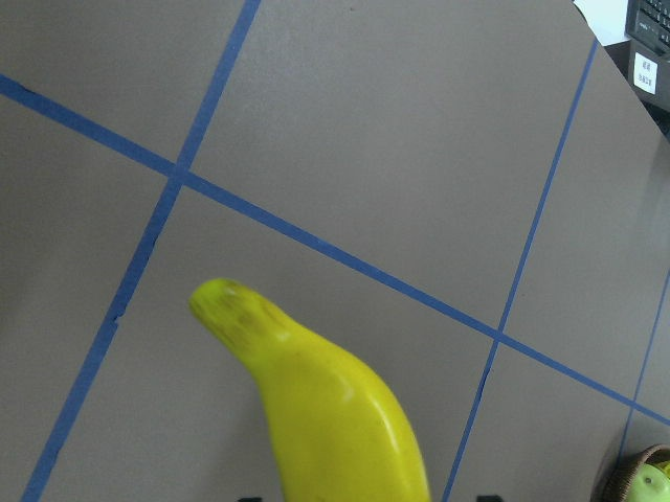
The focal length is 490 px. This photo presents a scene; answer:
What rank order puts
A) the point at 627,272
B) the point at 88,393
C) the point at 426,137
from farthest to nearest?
the point at 627,272 → the point at 426,137 → the point at 88,393

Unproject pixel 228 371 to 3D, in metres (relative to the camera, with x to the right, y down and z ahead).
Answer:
(-0.079, 0.088, 0.360)

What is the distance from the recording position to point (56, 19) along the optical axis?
0.906ft

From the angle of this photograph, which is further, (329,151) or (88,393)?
(329,151)

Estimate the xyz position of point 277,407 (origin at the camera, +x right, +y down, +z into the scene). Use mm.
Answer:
(-16, 43, 134)

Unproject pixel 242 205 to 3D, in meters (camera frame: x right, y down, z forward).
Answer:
(-0.067, -0.035, 0.353)

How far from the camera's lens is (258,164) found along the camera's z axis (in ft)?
1.172

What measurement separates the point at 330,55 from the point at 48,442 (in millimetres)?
333

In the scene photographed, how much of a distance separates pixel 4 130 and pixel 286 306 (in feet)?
0.707

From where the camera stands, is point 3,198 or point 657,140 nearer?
point 3,198

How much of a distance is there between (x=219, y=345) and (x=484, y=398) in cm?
32.7

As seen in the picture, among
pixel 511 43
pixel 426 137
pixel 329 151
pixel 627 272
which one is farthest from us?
pixel 627 272

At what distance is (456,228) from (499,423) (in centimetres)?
24.4

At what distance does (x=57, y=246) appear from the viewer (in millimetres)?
288

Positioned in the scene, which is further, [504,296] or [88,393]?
[504,296]

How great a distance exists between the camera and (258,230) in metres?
0.362

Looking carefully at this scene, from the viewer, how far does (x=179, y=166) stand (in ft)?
1.066

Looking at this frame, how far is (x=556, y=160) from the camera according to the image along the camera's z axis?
0.577 meters

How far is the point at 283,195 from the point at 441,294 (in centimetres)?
20.3

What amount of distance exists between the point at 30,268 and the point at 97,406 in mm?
97

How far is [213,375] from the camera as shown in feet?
1.160

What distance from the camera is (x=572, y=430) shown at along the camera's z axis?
66.3cm

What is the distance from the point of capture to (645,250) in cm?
73.6
